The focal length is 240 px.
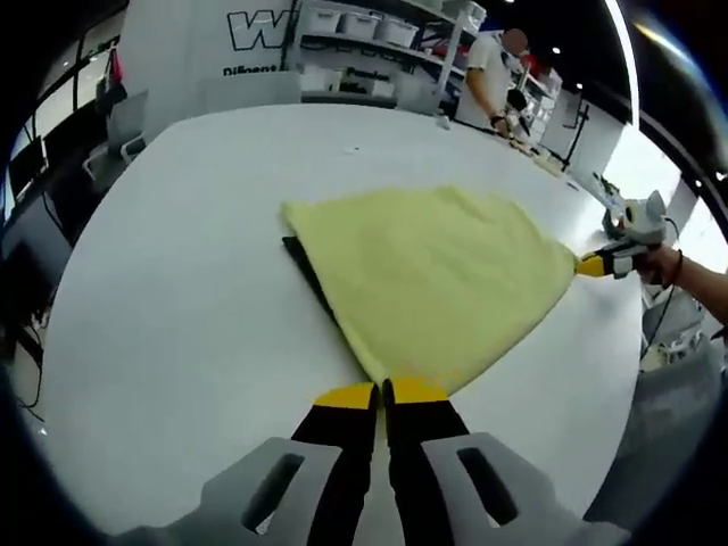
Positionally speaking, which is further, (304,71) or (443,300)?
(304,71)

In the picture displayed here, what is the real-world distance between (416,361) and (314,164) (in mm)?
303

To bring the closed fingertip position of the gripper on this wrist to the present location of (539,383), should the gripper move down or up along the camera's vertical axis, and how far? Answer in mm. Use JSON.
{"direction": "down", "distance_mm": 40}

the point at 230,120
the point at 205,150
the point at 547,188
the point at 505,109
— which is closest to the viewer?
the point at 205,150

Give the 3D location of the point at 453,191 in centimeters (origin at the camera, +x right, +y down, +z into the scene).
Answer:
(11.3, -10.9, 29.9)

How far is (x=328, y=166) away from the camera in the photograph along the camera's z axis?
1.061 ft

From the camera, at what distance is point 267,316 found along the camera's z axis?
0.493 ft

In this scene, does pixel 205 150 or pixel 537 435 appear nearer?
pixel 537 435

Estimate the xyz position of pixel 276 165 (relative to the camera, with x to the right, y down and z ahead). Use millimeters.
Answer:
(-134, -154, 305)

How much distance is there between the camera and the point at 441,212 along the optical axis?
0.261 m

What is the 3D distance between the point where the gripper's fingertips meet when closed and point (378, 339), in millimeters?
22

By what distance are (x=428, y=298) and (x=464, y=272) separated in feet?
0.171

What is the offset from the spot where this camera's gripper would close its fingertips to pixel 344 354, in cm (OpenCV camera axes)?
(-1.3, 0.0, 1.9)

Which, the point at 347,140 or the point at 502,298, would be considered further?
the point at 347,140

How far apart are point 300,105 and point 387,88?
159.8cm

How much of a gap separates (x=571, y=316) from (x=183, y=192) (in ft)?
1.651

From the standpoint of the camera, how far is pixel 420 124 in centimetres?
74.8

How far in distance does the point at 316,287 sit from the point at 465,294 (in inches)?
4.55

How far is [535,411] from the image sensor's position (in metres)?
0.128

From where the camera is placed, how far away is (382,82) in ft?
5.719

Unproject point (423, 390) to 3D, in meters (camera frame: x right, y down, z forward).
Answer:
(0.023, 0.050, 0.091)

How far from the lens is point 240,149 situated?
0.339m

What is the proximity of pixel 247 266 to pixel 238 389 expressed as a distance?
0.322 feet

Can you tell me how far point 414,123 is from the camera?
29.05 inches

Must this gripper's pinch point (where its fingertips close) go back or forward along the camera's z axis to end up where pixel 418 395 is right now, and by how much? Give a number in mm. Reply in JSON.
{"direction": "back", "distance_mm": 36}

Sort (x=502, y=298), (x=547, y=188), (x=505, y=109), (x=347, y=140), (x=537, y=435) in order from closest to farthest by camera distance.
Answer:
(x=537, y=435) < (x=502, y=298) < (x=347, y=140) < (x=547, y=188) < (x=505, y=109)

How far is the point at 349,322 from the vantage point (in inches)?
5.90
